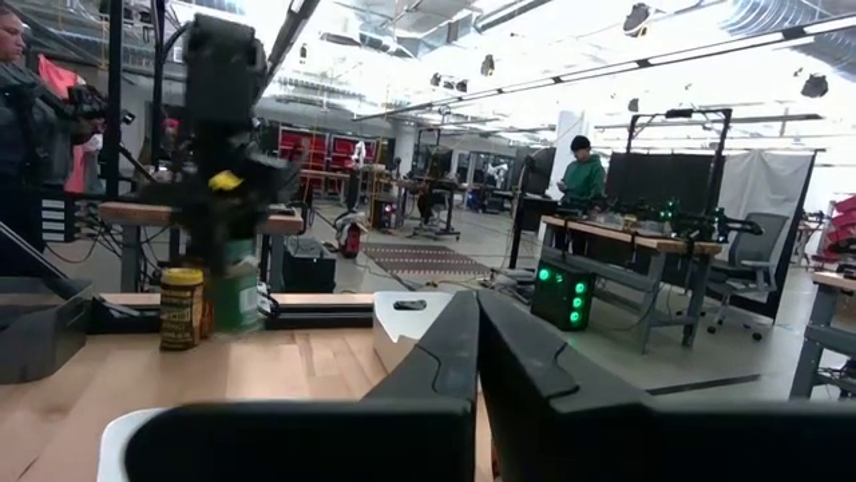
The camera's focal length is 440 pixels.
Where along the depth axis is the yellow-lidded spice jar near column 182, row 280, counting from the camera?
Answer: 57.3 cm from the camera.
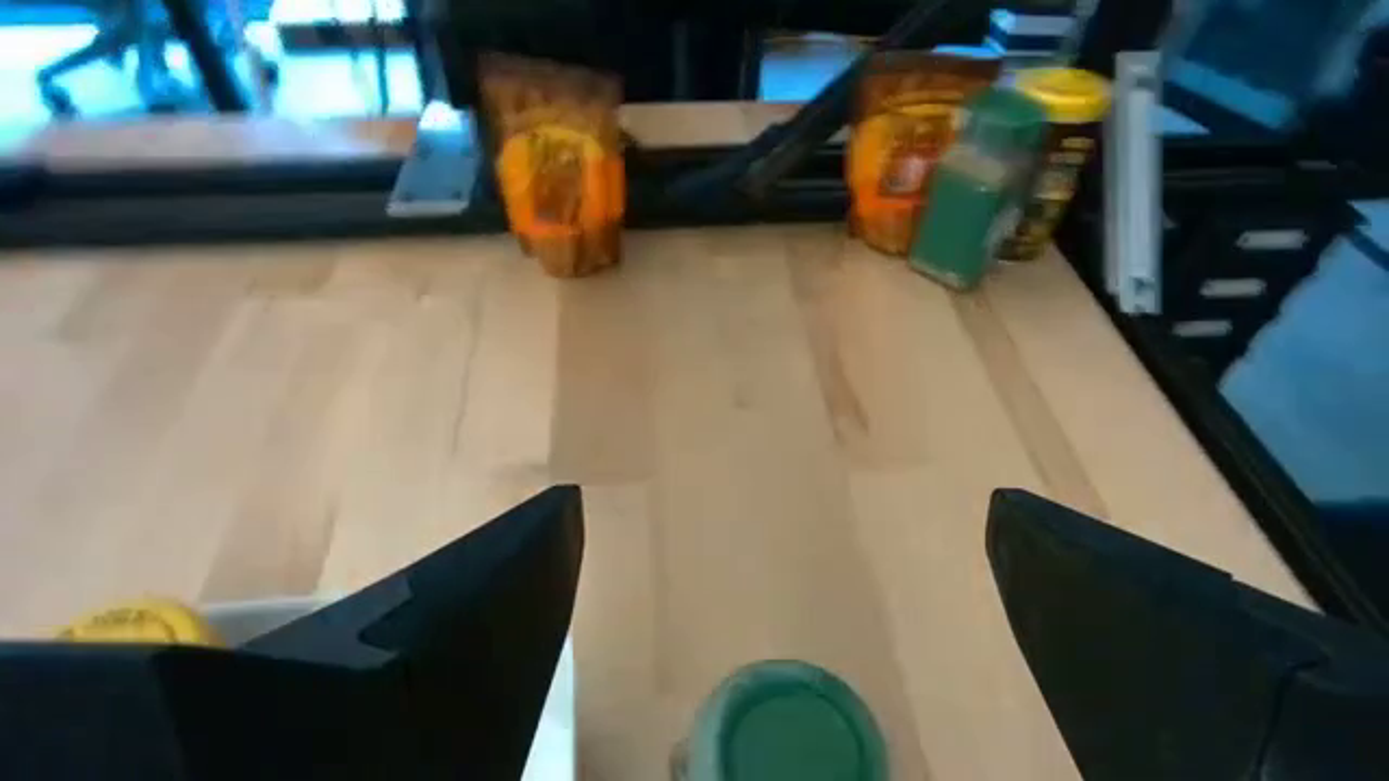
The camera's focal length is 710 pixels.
Where along the depth axis is the brown packet near column 552, row 100, counting from the camera?
Answer: 36.6 cm from the camera.
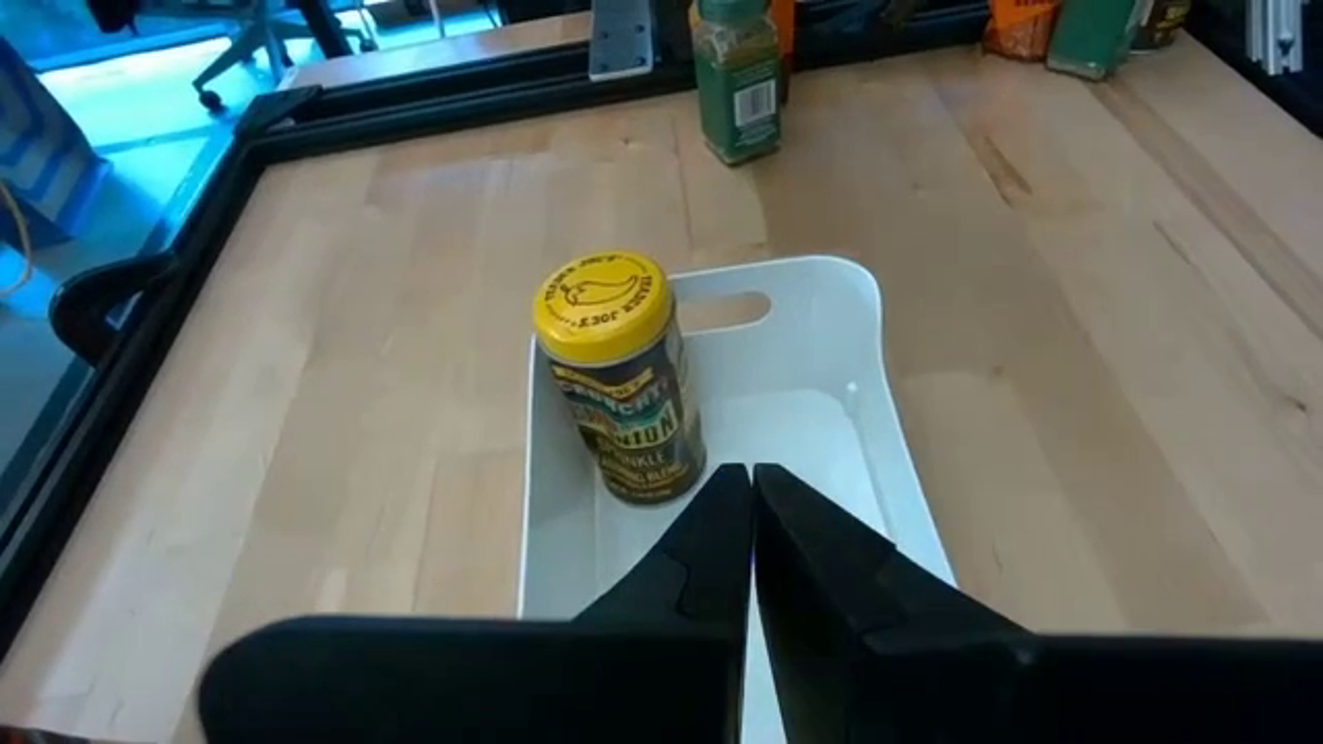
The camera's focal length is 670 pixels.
Where along the depth axis is the tray, counting from the camera?
Answer: 32.1 cm from the camera.
